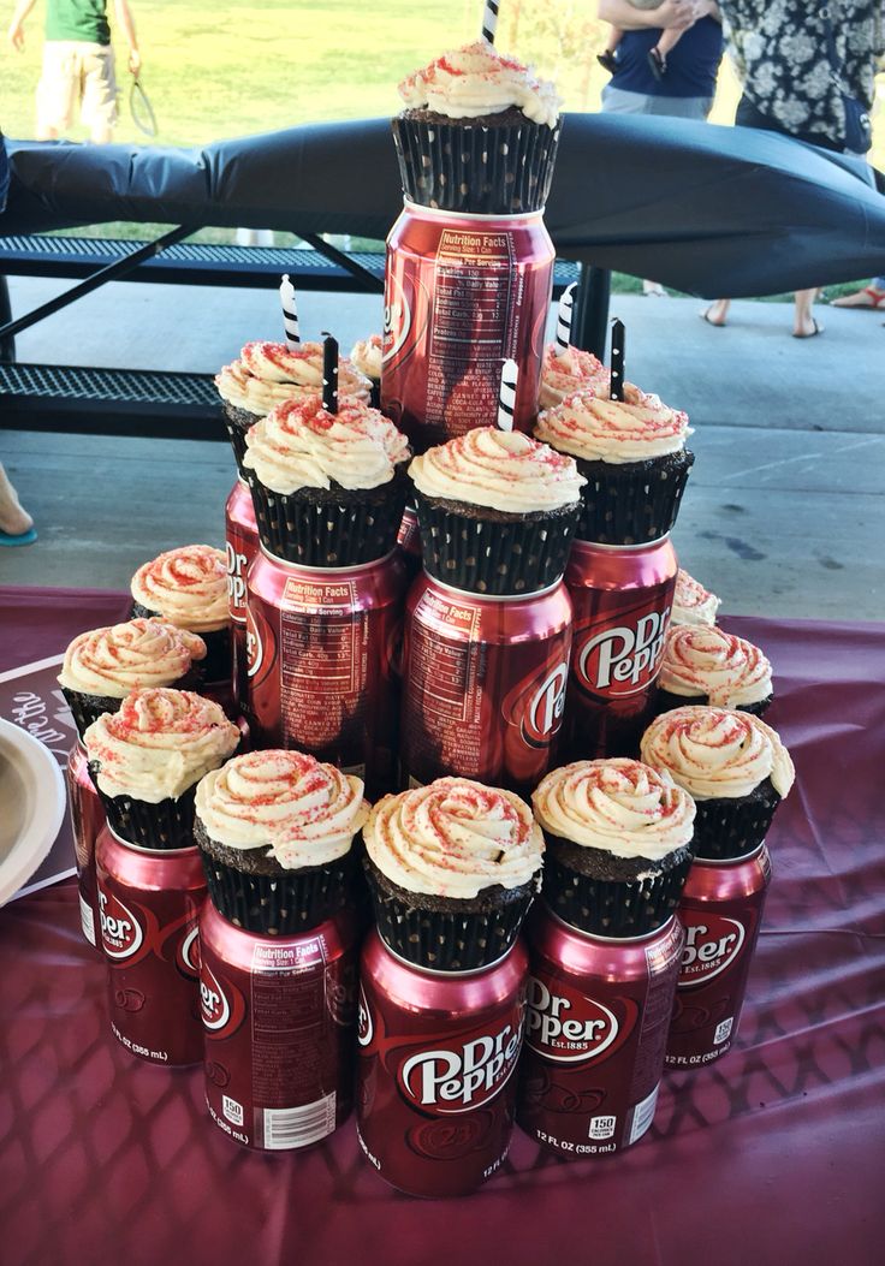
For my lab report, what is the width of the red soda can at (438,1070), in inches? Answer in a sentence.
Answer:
Edge to edge, the red soda can at (438,1070) spans 2.8 inches.
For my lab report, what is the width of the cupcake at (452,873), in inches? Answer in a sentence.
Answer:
Edge to edge, the cupcake at (452,873) spans 3.1 inches.
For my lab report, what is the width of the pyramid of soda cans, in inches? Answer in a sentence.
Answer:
Edge to edge, the pyramid of soda cans spans 13.7 inches.
